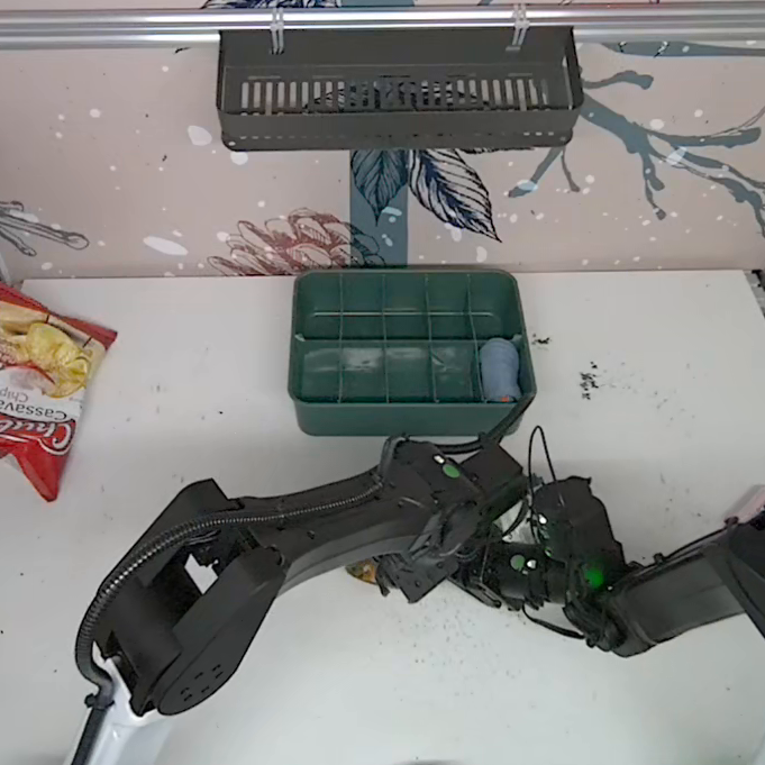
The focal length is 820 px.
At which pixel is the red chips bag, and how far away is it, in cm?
(30, 364), 105.2 cm
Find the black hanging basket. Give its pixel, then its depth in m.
(276, 94), 0.947 m
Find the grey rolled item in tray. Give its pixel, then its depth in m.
(499, 362), 1.040 m
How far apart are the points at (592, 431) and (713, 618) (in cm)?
47.1
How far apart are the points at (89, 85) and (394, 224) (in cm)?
45.6
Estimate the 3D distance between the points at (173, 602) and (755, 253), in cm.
105.5
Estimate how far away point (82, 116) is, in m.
1.059
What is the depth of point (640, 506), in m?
0.995
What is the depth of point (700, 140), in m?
1.094
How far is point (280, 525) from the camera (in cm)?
53.9
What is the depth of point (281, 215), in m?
1.191
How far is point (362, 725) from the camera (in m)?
0.832
